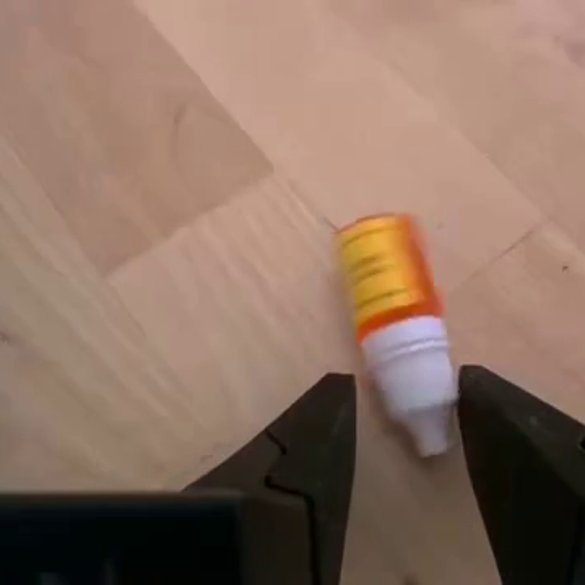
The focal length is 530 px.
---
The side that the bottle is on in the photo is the right.
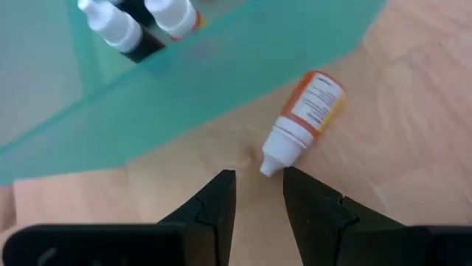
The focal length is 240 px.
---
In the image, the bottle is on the right.
